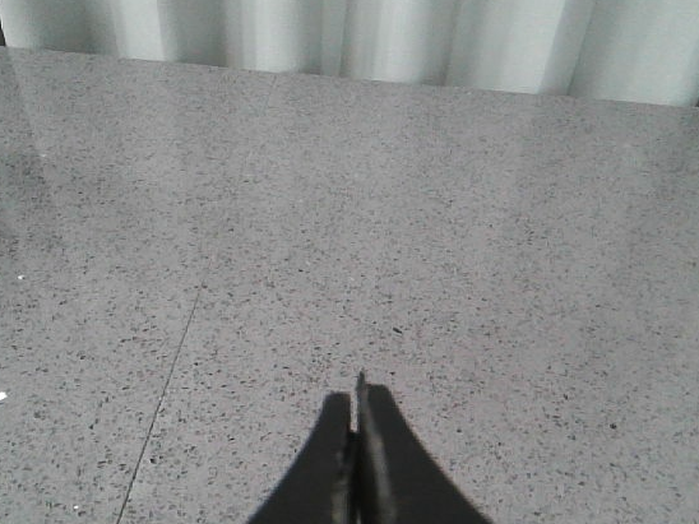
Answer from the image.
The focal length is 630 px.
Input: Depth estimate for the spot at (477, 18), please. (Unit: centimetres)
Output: Around 63.2 centimetres.
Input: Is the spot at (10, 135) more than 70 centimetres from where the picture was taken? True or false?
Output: False.
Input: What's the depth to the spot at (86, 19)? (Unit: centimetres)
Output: Around 65.4 centimetres.
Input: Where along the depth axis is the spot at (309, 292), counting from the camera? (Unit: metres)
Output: Around 0.395 metres.
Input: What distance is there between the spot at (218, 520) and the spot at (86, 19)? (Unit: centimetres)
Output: Around 56.6 centimetres.
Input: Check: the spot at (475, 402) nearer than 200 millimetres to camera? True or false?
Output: False.
